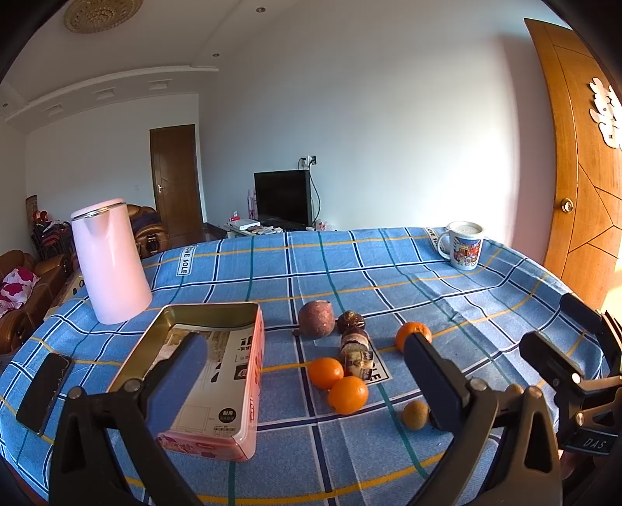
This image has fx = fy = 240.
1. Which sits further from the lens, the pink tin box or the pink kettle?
pink kettle
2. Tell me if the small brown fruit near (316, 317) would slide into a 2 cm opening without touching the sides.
Nope
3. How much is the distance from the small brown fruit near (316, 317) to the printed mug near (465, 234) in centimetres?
40
